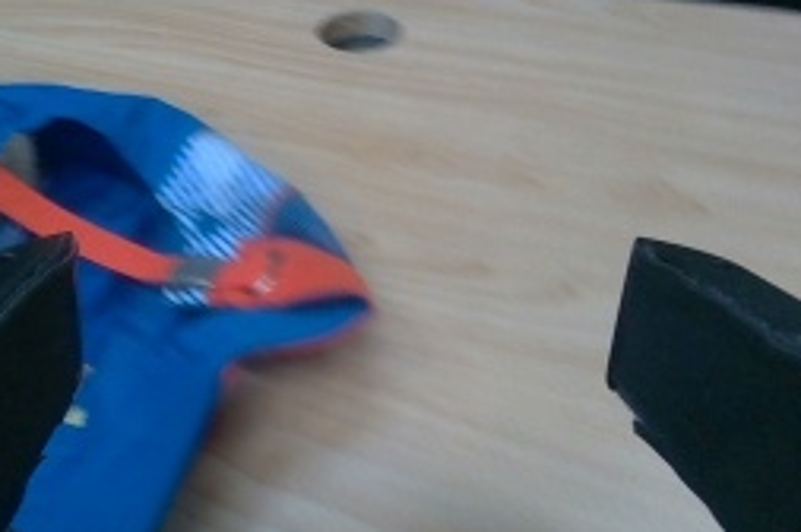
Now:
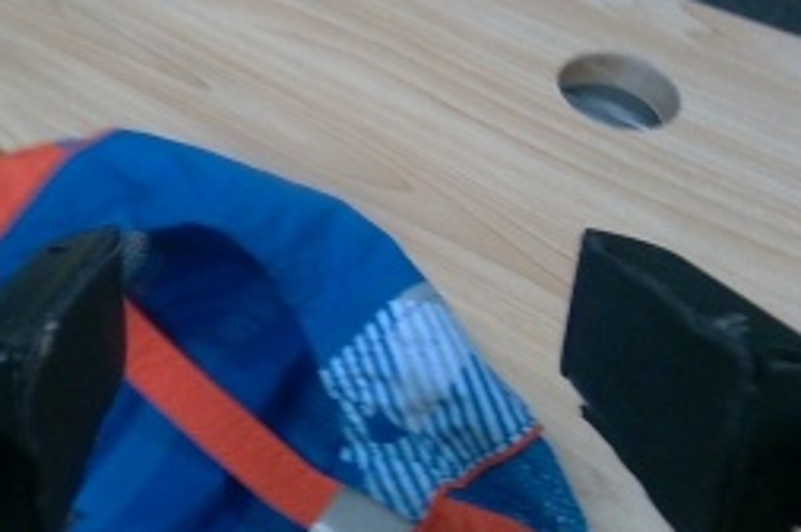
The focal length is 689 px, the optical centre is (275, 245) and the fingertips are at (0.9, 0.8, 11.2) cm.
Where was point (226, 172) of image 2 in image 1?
[74, 94]
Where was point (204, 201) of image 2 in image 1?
[62, 107]
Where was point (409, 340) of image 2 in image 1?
[205, 158]
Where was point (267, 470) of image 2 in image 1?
[138, 263]
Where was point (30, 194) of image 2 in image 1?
out of view
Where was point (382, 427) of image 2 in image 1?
[203, 220]
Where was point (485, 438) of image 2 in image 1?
[263, 200]
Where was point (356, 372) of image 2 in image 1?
[178, 189]
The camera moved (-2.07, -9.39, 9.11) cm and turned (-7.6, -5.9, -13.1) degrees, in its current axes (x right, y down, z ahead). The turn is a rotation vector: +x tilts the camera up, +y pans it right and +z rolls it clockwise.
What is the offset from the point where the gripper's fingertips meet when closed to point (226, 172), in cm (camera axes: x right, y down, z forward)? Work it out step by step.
Same point in image 1: (74, 94)
Lens distortion: small
Corrected for the turn = (74, 94) rotated by (7.6, 5.9, 13.1) degrees = (192, -35)
Parallax in y = -35 - 172 = -207 px
Pixels from centre = -35 - 245 = -280 px
Depth = (focal length · move down - pixels from centre · move ahead) / parallax = (689 · (-9.39) - (-280) · 9.11) / (-207) = (-6469.71 - (-2550.8)) / (-207) = -3918.91 / (-207) = 18.9 cm
Right of the camera = (x - centre x) · depth / focal length = (226 - 275) · 18.9 / 689 = -1.3 cm
Down from the camera = (y - centre y) · depth / focal length = (172 - 245) · 18.9 / 689 = -2.0 cm
Offset = (right, down, depth) - fingertips = (-1.3, -2.0, 18.9) - (0.9, 0.8, 11.2) = (-2.2, -2.8, 7.7) cm
Would closing now pinch that exact spot? no
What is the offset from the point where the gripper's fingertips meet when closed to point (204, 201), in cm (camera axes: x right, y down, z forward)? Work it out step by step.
Same point in image 1: (62, 107)
Lens distortion: small
Corrected for the turn = (62, 107) rotated by (7.6, 5.9, 13.1) degrees = (178, -24)
Parallax in y = -24 - 201 = -225 px
Pixels from centre = -24 - 245 = -269 px
Depth = (focal length · move down - pixels from centre · move ahead) / parallax = (689 · (-9.39) - (-269) · 9.11) / (-225) = (-6469.71 - (-2450.59)) / (-225) = -4019.12 / (-225) = 17.9 cm
Right of the camera = (x - centre x) · depth / focal length = (204 - 275) · 17.9 / 689 = -1.8 cm
Down from the camera = (y - centre y) · depth / focal length = (201 - 245) · 17.9 / 689 = -1.1 cm
Offset = (right, down, depth) - fingertips = (-1.8, -1.1, 17.9) - (0.9, 0.8, 11.2) = (-2.7, -1.9, 6.7) cm
Would closing now pinch that exact spot? no
